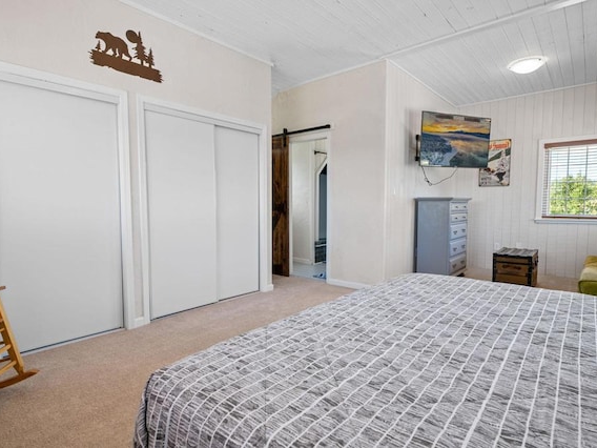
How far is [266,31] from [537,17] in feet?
8.12

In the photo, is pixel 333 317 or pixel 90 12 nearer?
pixel 333 317

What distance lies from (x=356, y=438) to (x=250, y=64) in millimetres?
3835

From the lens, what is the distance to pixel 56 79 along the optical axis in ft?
7.89

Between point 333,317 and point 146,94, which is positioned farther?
point 146,94

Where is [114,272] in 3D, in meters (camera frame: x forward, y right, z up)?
(2.82, -1.56, -0.42)

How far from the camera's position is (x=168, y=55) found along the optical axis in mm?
3005

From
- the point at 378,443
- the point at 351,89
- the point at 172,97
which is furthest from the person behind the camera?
the point at 351,89

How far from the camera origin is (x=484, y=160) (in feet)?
14.4

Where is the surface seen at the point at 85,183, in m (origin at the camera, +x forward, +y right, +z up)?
(2.62, -1.68, 0.32)

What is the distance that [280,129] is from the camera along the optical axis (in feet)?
16.2

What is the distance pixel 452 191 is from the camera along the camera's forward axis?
18.4 ft

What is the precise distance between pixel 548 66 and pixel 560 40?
72 cm

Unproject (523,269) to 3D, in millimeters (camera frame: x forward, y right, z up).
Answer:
(3801, 2661, -540)

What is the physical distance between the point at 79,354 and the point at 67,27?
2.38 m

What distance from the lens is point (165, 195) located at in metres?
3.06

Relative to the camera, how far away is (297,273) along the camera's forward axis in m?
5.13

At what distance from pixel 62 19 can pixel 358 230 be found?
340cm

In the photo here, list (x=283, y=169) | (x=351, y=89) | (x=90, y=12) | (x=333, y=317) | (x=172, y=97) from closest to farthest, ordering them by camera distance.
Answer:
(x=333, y=317) < (x=90, y=12) < (x=172, y=97) < (x=351, y=89) < (x=283, y=169)

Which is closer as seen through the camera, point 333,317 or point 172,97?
point 333,317

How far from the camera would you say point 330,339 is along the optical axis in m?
1.18

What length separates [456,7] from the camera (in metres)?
2.77

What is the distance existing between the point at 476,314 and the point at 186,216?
8.69 feet
